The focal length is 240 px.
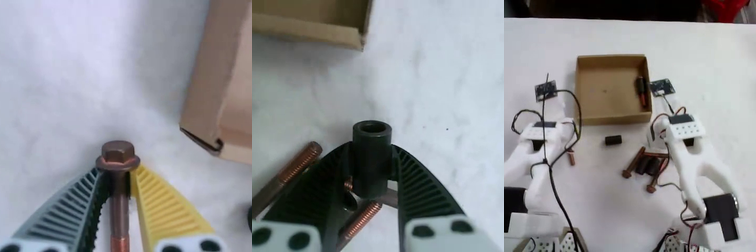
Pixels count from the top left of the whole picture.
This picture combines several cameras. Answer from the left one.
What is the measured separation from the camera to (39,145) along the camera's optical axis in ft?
0.42

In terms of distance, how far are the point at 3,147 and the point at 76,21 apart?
76 millimetres

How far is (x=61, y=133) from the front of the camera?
0.13 meters

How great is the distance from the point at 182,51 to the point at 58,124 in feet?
0.25

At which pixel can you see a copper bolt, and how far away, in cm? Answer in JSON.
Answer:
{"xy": [118, 154], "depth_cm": 10.8}

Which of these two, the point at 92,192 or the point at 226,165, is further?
the point at 226,165

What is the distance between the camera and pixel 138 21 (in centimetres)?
12.3

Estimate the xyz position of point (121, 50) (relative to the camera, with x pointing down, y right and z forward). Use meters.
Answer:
(-0.039, -0.002, 0.124)

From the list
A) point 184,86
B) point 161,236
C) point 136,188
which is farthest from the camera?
point 184,86

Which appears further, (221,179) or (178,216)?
(221,179)

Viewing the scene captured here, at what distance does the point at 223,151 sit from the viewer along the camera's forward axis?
0.303ft

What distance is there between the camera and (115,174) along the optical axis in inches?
4.32

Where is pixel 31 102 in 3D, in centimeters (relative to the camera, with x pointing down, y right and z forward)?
(-1.2, -4.9, 12.4)

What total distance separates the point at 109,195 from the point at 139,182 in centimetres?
2.0

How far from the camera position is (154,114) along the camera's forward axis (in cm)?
13.0

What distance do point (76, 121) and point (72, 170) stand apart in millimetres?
27

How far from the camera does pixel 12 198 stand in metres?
0.13

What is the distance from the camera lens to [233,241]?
5.64 inches
